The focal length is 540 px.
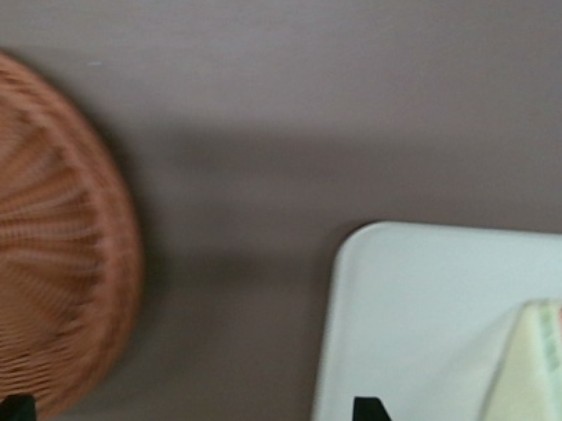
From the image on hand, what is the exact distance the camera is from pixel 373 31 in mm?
373

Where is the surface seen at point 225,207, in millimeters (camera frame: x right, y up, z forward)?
(-42, 2, 399)

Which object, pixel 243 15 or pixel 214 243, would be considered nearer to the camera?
pixel 243 15

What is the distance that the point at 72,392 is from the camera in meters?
0.370

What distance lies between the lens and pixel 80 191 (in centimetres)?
37.2

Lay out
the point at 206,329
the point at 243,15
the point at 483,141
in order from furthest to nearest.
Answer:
the point at 206,329, the point at 483,141, the point at 243,15

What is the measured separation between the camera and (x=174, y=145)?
38.4 centimetres

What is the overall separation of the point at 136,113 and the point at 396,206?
202mm

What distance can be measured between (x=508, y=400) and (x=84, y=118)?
402mm

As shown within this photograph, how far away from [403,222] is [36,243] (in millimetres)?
274

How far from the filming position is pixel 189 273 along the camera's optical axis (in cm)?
41.2

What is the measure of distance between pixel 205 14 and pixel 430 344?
30.5cm

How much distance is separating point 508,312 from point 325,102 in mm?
222

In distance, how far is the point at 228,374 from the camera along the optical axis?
438 mm

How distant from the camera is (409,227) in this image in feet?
1.346

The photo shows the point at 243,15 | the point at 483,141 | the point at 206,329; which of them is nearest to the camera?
the point at 243,15

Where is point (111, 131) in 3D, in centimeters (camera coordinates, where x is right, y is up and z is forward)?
(-12.2, 5.6, 37.8)

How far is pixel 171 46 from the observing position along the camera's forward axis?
366mm

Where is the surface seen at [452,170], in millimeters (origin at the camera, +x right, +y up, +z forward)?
(124, 29, 402)

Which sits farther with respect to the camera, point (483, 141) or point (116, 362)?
point (116, 362)

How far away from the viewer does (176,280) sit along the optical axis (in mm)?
413

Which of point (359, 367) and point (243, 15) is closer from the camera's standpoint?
point (243, 15)

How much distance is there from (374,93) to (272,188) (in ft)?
0.322
